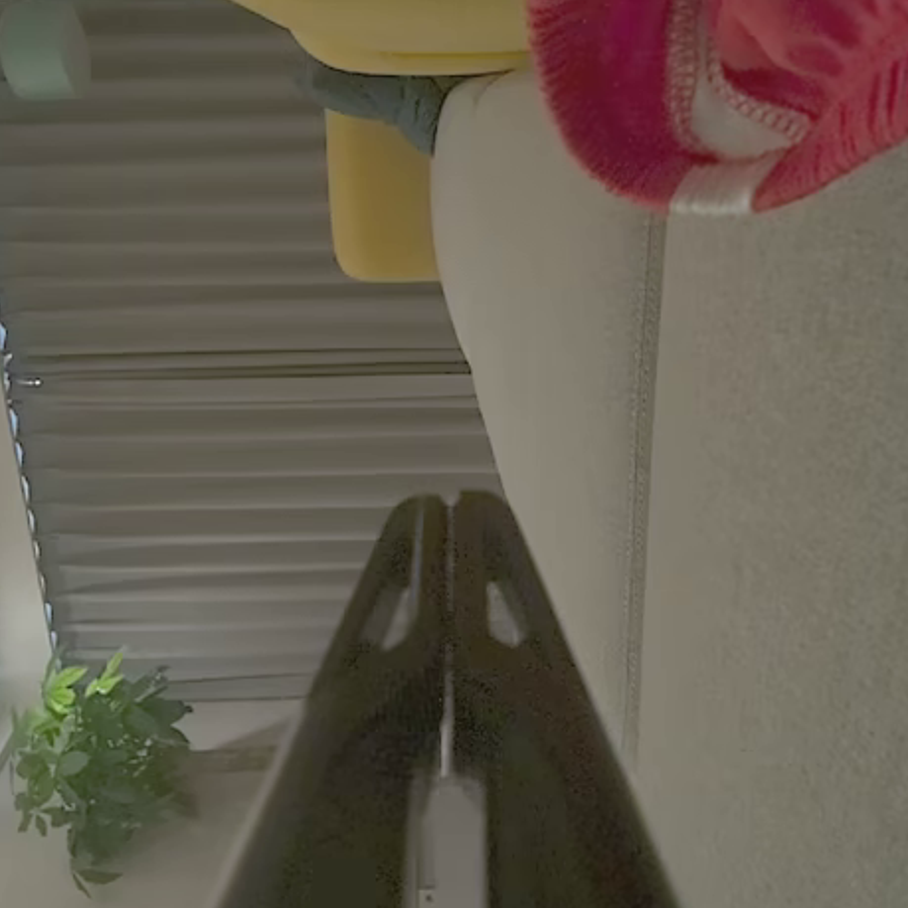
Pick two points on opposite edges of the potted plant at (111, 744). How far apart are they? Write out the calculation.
Real size ~ 71.3 cm
Edge pixels: (22, 825), (166, 696)
Size in the image = sqrt((166 - 22)**2 + (825 - 696)**2) = 193 px
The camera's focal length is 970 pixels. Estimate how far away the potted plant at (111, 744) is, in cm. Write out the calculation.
Distance = focal length * real size / size in the image = 970 * 71.3 / 193 = 358.3 cm
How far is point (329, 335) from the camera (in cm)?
398.6
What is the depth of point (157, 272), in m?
3.884
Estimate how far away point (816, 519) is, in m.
0.253
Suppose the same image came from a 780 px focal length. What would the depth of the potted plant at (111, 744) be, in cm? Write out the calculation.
Distance = focal length * real size / size in the image = 780 * 71.3 / 193 = 288.2 cm
